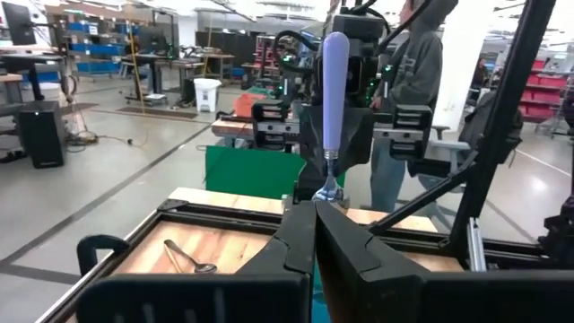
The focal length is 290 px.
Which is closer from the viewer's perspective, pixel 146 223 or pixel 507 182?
pixel 146 223

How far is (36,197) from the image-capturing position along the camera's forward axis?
7.880 feet

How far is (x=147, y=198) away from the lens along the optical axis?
2516mm

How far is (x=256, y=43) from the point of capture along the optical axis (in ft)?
16.014

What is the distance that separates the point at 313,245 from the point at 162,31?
557.6cm

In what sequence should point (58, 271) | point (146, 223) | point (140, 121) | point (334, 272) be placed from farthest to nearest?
point (140, 121)
point (58, 271)
point (146, 223)
point (334, 272)

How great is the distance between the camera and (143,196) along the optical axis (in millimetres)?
2545

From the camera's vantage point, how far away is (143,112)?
16.907 ft

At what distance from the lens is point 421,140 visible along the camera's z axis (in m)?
0.307

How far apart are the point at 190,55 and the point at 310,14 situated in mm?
2159

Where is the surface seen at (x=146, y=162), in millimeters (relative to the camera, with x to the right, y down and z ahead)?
(-1581, -11, 3217)

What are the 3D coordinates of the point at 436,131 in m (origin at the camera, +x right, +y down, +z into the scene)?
(1.218, -0.268, 2.385)

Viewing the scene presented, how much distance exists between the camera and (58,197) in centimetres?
242.8

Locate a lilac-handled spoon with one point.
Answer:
[334, 90]

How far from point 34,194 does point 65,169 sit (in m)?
0.529

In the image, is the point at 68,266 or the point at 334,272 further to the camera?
the point at 68,266

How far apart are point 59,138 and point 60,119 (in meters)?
0.237

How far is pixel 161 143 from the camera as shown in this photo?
3843 mm
